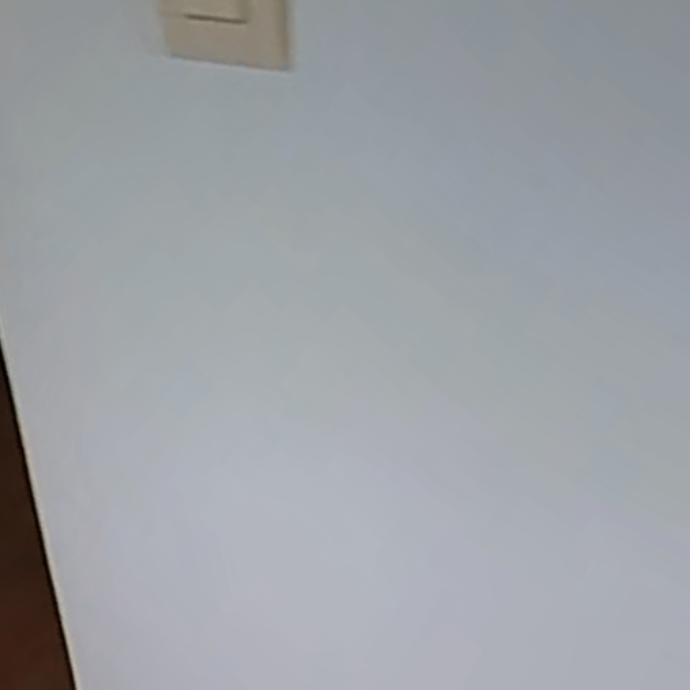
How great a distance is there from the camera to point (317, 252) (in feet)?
1.859

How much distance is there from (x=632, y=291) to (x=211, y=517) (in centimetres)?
51.8

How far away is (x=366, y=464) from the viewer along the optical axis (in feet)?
2.172

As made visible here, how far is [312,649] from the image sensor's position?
0.818m

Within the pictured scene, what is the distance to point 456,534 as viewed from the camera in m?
0.651

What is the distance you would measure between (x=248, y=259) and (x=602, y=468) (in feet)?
0.876

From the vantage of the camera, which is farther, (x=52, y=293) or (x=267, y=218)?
(x=52, y=293)

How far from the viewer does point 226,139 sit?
0.585 metres

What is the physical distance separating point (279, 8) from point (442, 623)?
1.551 ft

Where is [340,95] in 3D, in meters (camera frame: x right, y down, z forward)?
(-0.002, -0.131, 0.481)

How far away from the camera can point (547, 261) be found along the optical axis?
393 mm

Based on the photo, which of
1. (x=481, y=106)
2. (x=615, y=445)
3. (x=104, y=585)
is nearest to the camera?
(x=481, y=106)

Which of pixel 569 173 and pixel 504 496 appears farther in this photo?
pixel 504 496

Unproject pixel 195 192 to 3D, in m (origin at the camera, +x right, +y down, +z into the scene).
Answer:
(-0.102, -0.103, 0.624)

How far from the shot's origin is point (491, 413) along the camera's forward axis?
536 mm

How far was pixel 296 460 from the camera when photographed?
0.709 metres

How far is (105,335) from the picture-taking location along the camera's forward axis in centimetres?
73.6

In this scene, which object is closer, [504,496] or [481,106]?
[481,106]

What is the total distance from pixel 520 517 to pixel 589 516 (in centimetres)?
5.6

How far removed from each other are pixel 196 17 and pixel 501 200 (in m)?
0.234

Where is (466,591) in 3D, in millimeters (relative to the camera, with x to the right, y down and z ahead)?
(90, 182, 686)

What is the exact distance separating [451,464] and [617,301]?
24.8cm

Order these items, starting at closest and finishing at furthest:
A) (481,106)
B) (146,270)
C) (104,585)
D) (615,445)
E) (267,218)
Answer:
(481,106), (615,445), (267,218), (146,270), (104,585)
